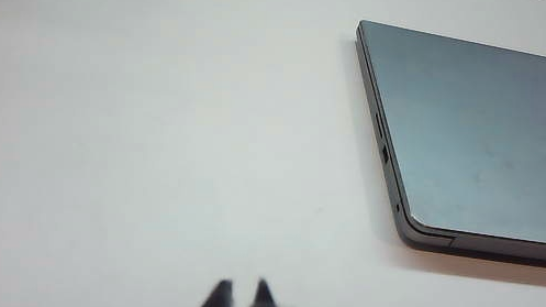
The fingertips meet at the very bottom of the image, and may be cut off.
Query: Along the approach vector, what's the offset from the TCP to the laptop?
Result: 22.6 centimeters
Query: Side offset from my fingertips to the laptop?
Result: right: 15.6 centimeters
